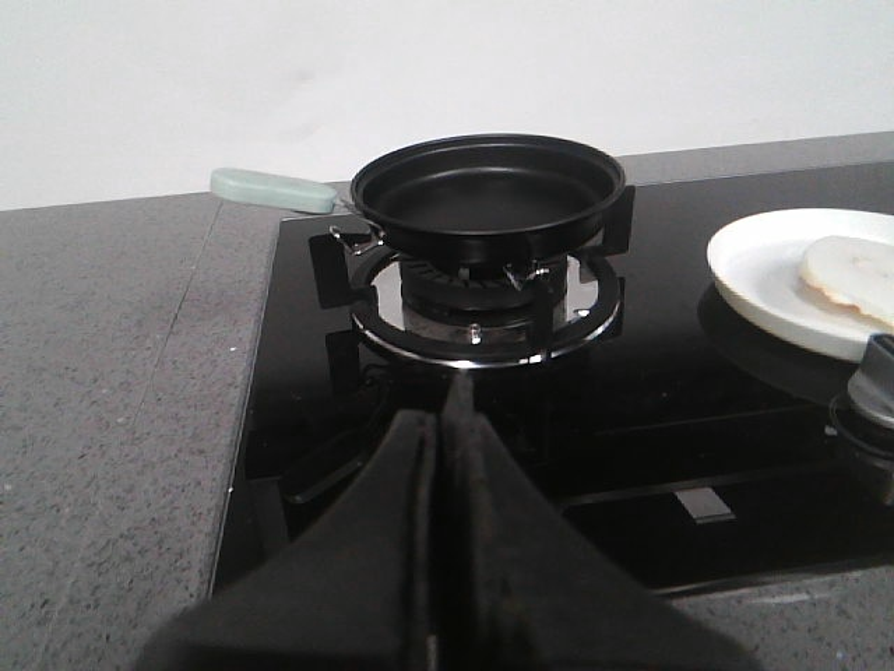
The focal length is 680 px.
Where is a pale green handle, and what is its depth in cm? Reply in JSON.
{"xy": [249, 188], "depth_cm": 34.5}
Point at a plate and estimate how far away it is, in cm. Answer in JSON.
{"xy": [756, 252], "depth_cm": 48.3}
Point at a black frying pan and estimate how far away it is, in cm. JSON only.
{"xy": [472, 199], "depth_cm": 47.2}
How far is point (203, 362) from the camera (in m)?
0.42
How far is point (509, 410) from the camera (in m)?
0.36
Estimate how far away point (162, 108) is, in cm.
63.1
